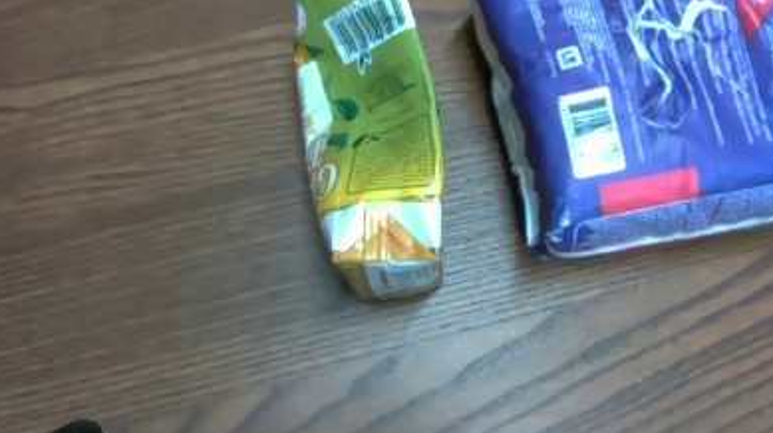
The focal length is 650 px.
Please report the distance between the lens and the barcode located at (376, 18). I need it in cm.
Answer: 24.3 cm.
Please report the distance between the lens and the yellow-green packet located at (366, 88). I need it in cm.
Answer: 25.0 cm.
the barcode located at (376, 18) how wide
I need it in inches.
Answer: About 0.7 in across.
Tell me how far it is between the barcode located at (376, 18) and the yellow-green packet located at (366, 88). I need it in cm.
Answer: Around 2.6 cm, point to point.
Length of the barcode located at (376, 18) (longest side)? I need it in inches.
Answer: Roughly 1.3 in.
